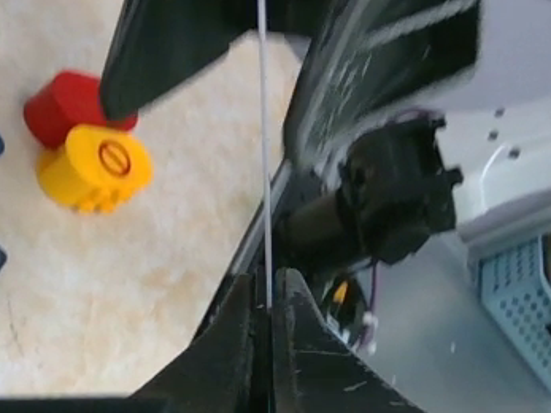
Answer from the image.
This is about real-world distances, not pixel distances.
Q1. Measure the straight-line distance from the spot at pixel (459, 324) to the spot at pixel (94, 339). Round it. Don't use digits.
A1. Fifty centimetres.

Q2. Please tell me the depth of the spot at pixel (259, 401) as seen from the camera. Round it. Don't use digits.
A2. Eight centimetres.

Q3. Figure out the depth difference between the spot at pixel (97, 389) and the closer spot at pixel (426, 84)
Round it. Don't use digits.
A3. Seventeen centimetres.

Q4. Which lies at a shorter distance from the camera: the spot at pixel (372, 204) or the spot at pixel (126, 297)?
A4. The spot at pixel (126, 297).

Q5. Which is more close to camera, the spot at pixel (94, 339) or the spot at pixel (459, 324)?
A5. The spot at pixel (94, 339).

